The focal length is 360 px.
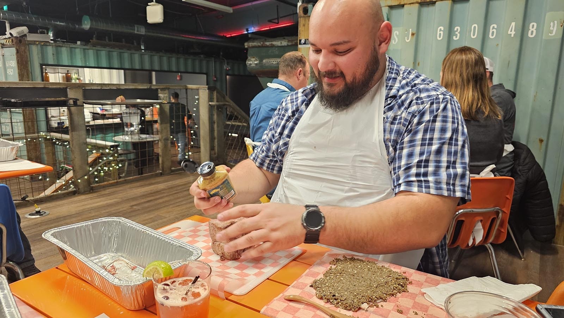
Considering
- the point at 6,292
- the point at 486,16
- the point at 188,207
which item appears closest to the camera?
the point at 6,292

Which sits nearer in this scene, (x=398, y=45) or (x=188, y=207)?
(x=398, y=45)

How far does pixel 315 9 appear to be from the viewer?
141 centimetres

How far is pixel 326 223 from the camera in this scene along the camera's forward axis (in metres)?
1.18

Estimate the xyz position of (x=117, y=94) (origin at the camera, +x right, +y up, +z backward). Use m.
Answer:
(-4.23, 1.66, -9.22)

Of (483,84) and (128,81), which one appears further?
(128,81)

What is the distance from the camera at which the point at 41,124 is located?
8344mm

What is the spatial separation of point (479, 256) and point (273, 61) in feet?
19.6

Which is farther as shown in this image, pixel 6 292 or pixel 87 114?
pixel 87 114

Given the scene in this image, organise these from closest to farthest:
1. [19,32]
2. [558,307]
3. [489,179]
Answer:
[558,307] < [489,179] < [19,32]

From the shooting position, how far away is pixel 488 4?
3275 mm

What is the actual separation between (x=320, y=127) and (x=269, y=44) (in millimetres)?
7105

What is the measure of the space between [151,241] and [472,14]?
3.46m

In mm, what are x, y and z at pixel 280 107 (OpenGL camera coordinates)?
(-6, 257, -1784)

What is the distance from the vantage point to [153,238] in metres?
1.23

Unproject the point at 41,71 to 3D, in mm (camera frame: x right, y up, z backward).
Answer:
(-5701, 2068, -8453)

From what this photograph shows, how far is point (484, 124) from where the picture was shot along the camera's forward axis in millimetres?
2508

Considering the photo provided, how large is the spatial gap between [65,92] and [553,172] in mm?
5520

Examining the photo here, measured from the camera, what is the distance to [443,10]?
344 centimetres

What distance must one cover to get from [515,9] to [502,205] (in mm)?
1971

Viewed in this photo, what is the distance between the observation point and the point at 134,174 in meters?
7.70

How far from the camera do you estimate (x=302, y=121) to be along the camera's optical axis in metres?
1.60

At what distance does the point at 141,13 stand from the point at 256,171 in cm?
1119
